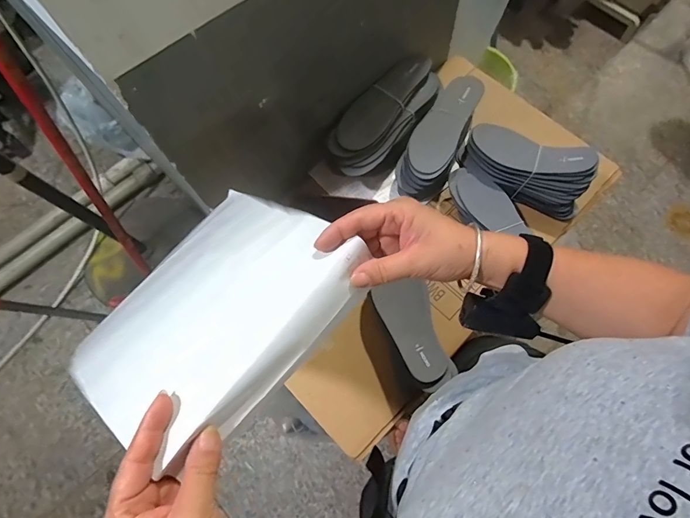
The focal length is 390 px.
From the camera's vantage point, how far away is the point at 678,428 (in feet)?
0.56

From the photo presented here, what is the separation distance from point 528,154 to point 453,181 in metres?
0.14

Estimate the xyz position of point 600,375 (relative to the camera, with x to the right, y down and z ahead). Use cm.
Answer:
(14.9, 6.8, 21.6)

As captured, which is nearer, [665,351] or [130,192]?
[665,351]

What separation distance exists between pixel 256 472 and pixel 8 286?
111.0 cm

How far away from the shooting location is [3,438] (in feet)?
4.11

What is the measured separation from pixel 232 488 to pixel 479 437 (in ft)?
3.72

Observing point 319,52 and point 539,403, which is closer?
point 539,403

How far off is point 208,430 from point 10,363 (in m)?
1.44

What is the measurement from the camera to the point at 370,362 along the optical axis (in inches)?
26.22

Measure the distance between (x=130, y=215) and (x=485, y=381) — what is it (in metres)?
1.33

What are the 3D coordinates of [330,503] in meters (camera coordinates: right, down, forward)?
(-0.036, 0.688, 1.119)

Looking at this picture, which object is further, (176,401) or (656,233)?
(656,233)

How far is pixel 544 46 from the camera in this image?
1.82 meters

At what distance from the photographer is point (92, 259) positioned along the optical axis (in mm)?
1410

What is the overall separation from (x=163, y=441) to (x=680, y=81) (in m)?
2.39

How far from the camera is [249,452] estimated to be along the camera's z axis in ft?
3.92

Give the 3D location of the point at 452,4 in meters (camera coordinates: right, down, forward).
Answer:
(0.216, -0.503, 0.764)

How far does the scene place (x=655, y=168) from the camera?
147.3cm

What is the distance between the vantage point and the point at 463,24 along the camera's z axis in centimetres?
102.2

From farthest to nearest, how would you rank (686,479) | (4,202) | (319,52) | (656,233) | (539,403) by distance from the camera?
(4,202), (656,233), (319,52), (539,403), (686,479)

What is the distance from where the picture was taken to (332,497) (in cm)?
112.5

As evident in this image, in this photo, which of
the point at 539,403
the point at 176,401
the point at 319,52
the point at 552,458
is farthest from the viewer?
the point at 319,52
